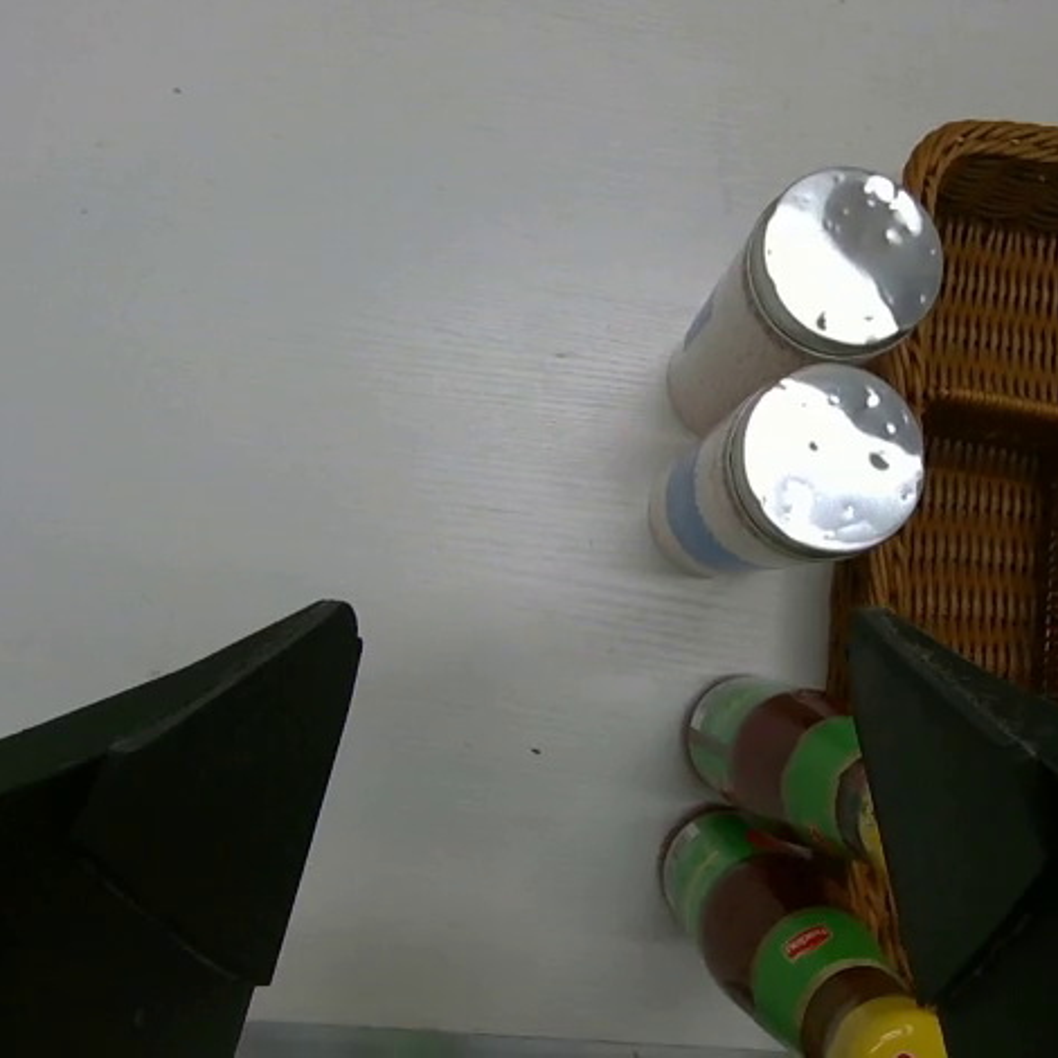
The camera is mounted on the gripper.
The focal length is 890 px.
Would the silver caps at x=827, y=462 go between two walls 10 cm apart? True or false? -> True
From this vantage point, how far off is the silver caps at x=827, y=462? Roughly is fine. -> 26 cm
